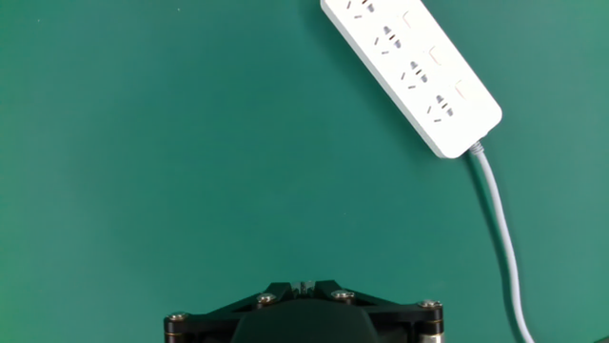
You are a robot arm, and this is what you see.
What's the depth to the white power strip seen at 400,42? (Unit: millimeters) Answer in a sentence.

The white power strip seen at 400,42 sits about 418 mm away.

